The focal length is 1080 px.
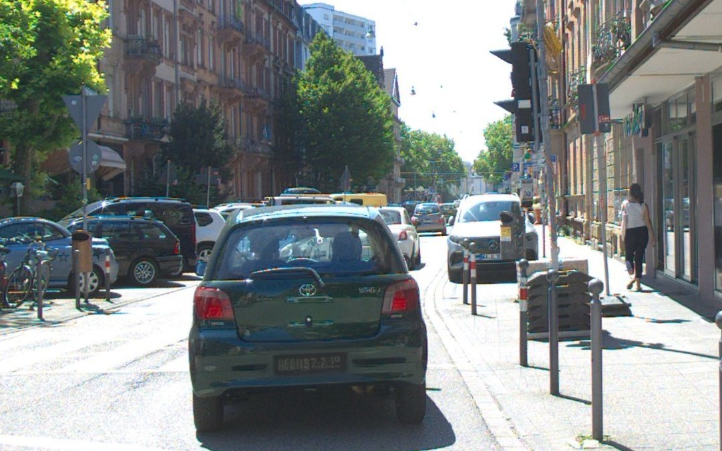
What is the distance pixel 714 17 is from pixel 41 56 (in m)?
25.4

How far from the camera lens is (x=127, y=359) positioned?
37.9 feet

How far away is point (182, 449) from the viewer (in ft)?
22.9

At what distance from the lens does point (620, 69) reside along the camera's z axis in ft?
45.2

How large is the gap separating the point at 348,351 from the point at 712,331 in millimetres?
5681

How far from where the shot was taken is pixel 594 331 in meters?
11.9

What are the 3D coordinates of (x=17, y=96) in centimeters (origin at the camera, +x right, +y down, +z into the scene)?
(-991, -357, 3156)

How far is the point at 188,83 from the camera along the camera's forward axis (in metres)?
64.1

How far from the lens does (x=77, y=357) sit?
12.0 metres

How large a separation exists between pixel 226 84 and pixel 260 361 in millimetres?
70679

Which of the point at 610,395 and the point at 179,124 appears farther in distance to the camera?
the point at 179,124

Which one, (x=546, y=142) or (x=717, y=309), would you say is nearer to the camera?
(x=717, y=309)

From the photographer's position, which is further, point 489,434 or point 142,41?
point 142,41

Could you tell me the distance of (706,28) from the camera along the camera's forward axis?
10375 millimetres

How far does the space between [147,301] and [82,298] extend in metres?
1.47

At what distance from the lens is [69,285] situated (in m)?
21.1

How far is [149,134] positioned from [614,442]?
160ft

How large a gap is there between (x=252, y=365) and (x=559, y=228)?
106ft

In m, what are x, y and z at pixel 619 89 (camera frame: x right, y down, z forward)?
(3.94, -1.98, 16.24)

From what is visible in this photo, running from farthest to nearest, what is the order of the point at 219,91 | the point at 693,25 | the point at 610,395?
the point at 219,91
the point at 693,25
the point at 610,395

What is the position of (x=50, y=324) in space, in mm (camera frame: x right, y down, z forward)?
(-4637, 1405, 16354)

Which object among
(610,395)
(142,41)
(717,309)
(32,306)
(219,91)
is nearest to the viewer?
(610,395)

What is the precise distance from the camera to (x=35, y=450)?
7170 mm
